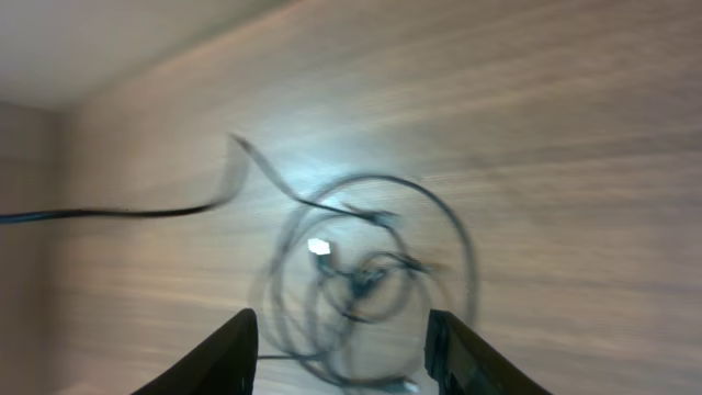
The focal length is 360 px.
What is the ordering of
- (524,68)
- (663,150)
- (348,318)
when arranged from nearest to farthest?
(663,150)
(524,68)
(348,318)

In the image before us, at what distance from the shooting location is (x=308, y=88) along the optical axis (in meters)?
0.41

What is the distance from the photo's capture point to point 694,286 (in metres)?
0.24

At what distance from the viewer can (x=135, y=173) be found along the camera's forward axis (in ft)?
1.94

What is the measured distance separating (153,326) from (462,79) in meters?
0.57

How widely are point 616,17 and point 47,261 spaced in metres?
1.00

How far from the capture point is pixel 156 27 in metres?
0.49

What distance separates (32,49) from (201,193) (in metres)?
0.33

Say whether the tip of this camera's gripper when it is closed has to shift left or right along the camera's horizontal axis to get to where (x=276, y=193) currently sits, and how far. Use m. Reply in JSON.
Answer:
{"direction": "left", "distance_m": 0.086}

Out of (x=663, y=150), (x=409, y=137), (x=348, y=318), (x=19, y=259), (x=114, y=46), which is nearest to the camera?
(x=663, y=150)

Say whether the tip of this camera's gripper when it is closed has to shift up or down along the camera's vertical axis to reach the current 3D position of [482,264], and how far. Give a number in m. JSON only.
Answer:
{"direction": "down", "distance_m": 0.026}

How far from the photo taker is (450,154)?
0.33 metres

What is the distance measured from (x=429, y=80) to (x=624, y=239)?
0.21 metres

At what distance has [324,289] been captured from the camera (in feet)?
1.31

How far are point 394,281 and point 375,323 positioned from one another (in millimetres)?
49

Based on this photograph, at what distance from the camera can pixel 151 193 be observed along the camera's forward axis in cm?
56.7

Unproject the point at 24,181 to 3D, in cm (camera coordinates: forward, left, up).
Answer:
(71.1, 65.2, 3.1)

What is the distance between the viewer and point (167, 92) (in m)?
0.55

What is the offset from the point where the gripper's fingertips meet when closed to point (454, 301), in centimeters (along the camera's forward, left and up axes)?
(23.1, -9.9, -6.1)

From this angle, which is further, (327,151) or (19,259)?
(19,259)

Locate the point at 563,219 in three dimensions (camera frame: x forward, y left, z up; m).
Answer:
(0.285, -0.174, -0.019)

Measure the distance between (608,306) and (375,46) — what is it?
313 mm

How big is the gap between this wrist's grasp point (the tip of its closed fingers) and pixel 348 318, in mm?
303

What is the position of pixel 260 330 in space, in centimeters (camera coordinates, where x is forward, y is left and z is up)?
(44.4, 10.9, -16.8)

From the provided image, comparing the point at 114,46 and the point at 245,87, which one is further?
the point at 114,46

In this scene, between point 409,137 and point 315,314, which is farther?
point 315,314

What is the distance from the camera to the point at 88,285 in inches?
26.14
